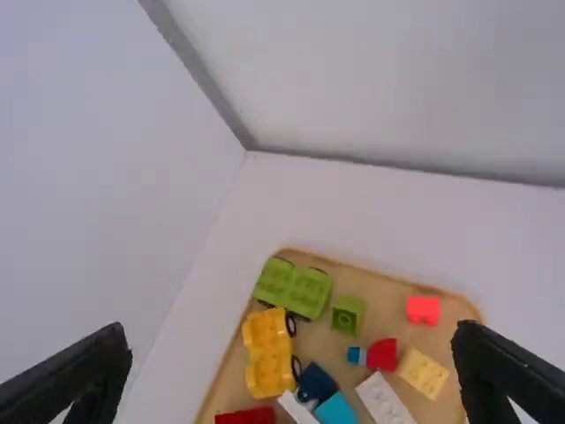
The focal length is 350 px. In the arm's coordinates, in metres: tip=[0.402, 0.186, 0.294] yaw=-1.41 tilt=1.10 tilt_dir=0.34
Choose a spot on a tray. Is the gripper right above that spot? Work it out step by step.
Tray: at (375, 305)
Where the gripper would land: (401, 420)
Gap right in the image ≈ -0.007 m
Gap up in the image ≈ 0.118 m
Image right, in the arm's axes = (cos(yaw), sin(yaw)) = (cos(-1.41), sin(-1.41)) = (0.160, -0.987)
Image up, in the arm's axes = (-sin(yaw), cos(yaw)) = (0.987, 0.160)
Move = gap right · image right + gap up · image up = -0.007 · (0.160, -0.987) + 0.118 · (0.987, 0.160) = (0.115, 0.026) m
New position = tip + move = (0.402, 0.186) + (0.115, 0.026) = (0.517, 0.212) m
Length of the move = √(0.115² + 0.026²) = 0.118 m
Lined up (within 0.02 m)? 0.118 ≥ 0.02, so no
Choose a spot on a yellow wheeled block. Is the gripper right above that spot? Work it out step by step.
Yellow wheeled block: at (269, 354)
Where the gripper would land: (401, 420)
Gap right in the image ≈ -0.134 m
Gap up in the image ≈ 0.069 m
Image right, in the arm's axes = (cos(yaw), sin(yaw)) = (cos(-1.41), sin(-1.41)) = (0.160, -0.987)
Image up, in the arm's axes = (-sin(yaw), cos(yaw)) = (0.987, 0.160)
Move = gap right · image right + gap up · image up = -0.134 · (0.160, -0.987) + 0.069 · (0.987, 0.160) = (0.047, 0.143) m
New position = tip + move = (0.402, 0.186) + (0.047, 0.143) = (0.449, 0.329) m
Length of the move = √(0.047² + 0.143²) = 0.151 m
Lined up (within 0.02 m)? 0.151 ≥ 0.02, so no
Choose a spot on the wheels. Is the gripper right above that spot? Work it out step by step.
Wheels: at (291, 324)
Where the gripper would land: (401, 420)
Gap right in the image ≈ -0.109 m
Gap up in the image ≈ 0.104 m
Image right, in the arm's axes = (cos(yaw), sin(yaw)) = (cos(-1.41), sin(-1.41)) = (0.160, -0.987)
Image up, in the arm's axes = (-sin(yaw), cos(yaw)) = (0.987, 0.160)
Move = gap right · image right + gap up · image up = -0.109 · (0.160, -0.987) + 0.104 · (0.987, 0.160) = (0.085, 0.124) m
New position = tip + move = (0.402, 0.186) + (0.085, 0.124) = (0.487, 0.310) m
Length of the move = √(0.085² + 0.124²) = 0.150 m
Lined up (within 0.02 m)? 0.150 ≥ 0.02, so no
